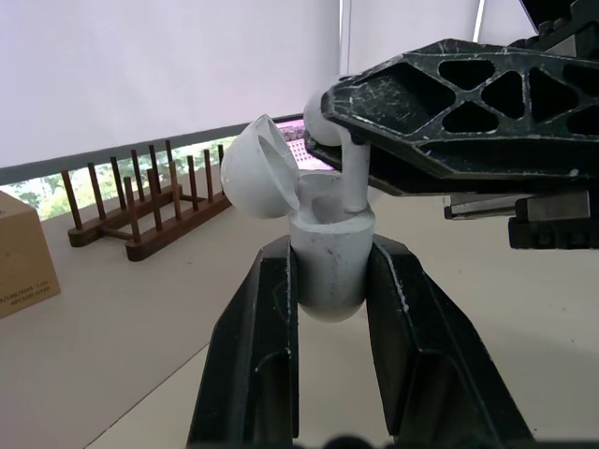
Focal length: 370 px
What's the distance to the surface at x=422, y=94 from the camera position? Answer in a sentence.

From the viewpoint of this photo, the surface at x=422, y=94 is 6.9 cm away.

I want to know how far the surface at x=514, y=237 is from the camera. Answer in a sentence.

Looking through the camera, the surface at x=514, y=237 is about 10.7 cm away.

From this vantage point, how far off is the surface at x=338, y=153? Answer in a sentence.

The camera sees the surface at x=338, y=153 at a depth of 8.3 cm.

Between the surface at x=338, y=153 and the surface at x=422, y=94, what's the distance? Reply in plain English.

Straight-line distance, the surface at x=338, y=153 to the surface at x=422, y=94: 2.2 cm.

